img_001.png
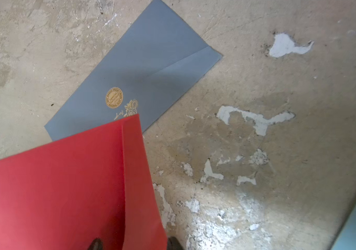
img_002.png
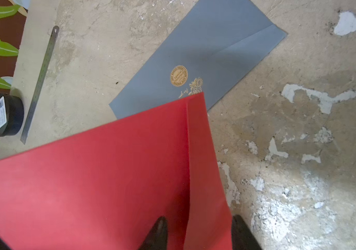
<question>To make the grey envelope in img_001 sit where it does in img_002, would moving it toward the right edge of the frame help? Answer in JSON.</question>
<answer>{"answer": "yes"}</answer>
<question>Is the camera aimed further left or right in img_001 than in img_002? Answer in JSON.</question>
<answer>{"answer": "right"}</answer>
